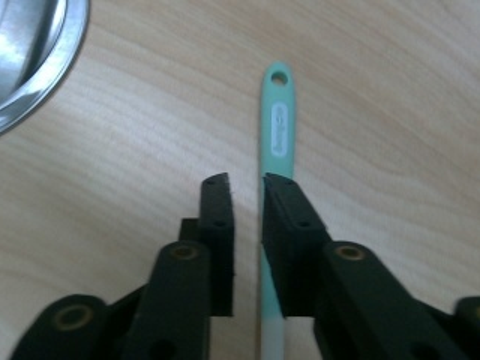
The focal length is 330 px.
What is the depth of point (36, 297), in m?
0.130
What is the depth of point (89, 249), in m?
0.134
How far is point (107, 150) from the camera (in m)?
0.142
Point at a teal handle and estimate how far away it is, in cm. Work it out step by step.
Position in the image: (278, 87)
Opposite edges: (261, 119), (294, 119)
Apparent size = 294 − 261 = 33 px
True size ≈ 1.5 cm
Depth = focal length × true size / apparent size = 330 × 1.5 / 33 = 15.0 cm
